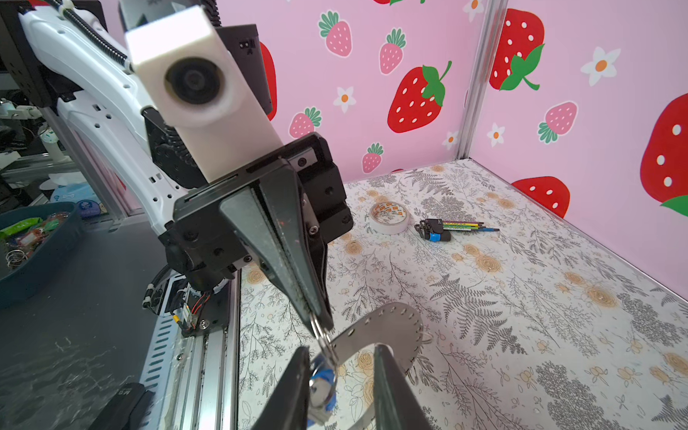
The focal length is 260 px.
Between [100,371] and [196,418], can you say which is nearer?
[196,418]

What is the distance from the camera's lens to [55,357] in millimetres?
395

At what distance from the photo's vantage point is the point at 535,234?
1.848 ft

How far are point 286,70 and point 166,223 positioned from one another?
43.2cm

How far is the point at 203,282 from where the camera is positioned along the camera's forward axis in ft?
1.470

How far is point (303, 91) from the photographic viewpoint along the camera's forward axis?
0.651m

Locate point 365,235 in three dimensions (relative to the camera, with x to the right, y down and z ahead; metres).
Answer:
(0.047, 0.043, 0.582)

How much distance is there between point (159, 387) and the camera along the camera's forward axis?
1.180 ft

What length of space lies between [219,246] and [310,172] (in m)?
0.073

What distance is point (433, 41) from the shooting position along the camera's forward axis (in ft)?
2.234

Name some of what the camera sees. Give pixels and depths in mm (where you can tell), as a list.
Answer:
- keys (322, 388)
- pale tape roll (389, 217): 605 mm

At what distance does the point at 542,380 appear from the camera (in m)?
0.351

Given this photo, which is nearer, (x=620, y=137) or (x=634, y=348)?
(x=634, y=348)

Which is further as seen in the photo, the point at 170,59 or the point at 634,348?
the point at 634,348

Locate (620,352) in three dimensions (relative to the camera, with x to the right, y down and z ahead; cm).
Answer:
(39.3, 18.3, 37.5)

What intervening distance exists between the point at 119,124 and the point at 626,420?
73.1cm

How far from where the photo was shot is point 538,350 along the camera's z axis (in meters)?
0.381

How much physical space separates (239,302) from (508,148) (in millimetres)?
773
